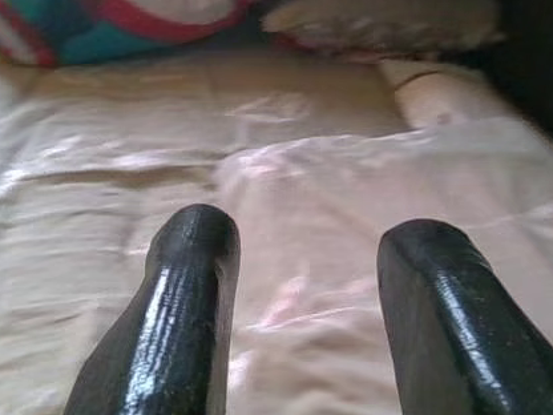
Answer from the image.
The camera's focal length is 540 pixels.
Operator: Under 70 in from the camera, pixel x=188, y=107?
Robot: yes
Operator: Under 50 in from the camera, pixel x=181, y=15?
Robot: yes
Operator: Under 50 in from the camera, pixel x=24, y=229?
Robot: yes
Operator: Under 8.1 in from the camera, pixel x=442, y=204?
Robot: no
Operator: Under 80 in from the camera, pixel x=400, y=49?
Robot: yes
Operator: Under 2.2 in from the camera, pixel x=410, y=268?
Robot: no
